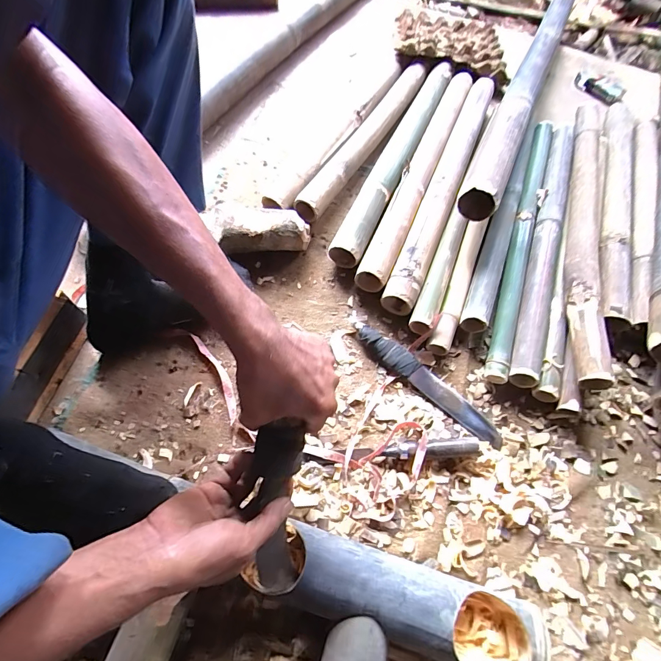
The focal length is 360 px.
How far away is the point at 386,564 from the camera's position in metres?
0.40

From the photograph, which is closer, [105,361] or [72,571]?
[72,571]

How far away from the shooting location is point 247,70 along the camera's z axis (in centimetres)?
80.4

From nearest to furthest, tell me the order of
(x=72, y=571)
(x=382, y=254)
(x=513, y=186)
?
1. (x=72, y=571)
2. (x=382, y=254)
3. (x=513, y=186)

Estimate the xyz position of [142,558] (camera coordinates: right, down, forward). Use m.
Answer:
(-0.145, 0.176, 0.281)

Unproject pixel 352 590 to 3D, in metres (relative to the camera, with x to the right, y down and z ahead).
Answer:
(0.022, 0.268, 0.374)

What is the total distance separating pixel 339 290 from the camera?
0.62 m

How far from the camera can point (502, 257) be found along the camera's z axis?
621 millimetres

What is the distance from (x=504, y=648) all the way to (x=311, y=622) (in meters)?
0.21

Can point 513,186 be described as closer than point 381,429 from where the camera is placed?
No

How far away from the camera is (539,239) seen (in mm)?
644

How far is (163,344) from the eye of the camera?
561 millimetres

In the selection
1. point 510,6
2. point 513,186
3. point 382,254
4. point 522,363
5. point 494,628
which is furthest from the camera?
point 510,6

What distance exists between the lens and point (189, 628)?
0.41 meters

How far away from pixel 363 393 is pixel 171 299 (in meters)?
0.31

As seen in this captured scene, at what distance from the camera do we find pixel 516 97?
701 millimetres

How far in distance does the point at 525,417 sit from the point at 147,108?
0.61m

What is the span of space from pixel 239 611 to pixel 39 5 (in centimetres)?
54.5

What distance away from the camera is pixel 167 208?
276 mm

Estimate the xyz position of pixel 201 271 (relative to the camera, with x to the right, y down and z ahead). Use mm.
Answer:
(-100, -46, 281)

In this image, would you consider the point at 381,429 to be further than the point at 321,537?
Yes

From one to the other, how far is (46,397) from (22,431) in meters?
0.15

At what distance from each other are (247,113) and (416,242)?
1.684 ft
